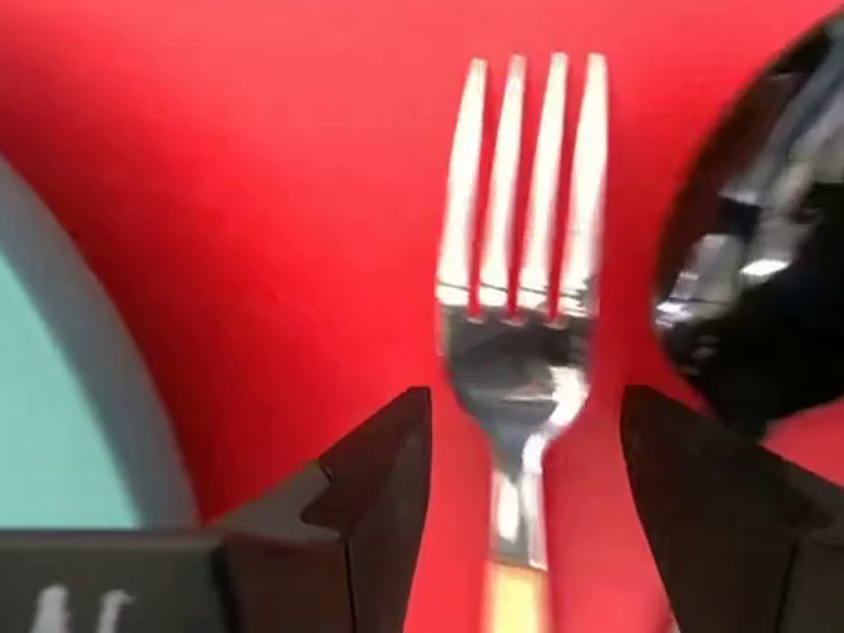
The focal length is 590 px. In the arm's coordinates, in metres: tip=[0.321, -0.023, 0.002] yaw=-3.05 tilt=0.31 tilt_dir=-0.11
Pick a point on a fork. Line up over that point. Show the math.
Fork: pixel (518, 363)
Spot straight below the gripper: (523, 406)
Offset right in the picture ≈ -0.001 m
Offset up in the picture ≈ 0.008 m
Picture right, in the arm's axes = (cos(yaw), sin(yaw)) = (cos(-3.05), sin(-3.05)) = (-0.996, -0.091)
Picture up, in the arm's axes = (-sin(yaw), cos(yaw)) = (0.091, -0.996)
Move = offset right × picture right + offset up × picture up = -0.001 × (-0.996, -0.091) + 0.008 × (0.091, -0.996) = (0.002, -0.008) m
New position = tip + move = (0.321, -0.023) + (0.002, -0.008) = (0.323, -0.031) m
Length of the move = √(0.002² + (-0.008)²) = 0.008 m
Lined up before moving (within 0.02 m)? 0.008 < 0.02, so yes
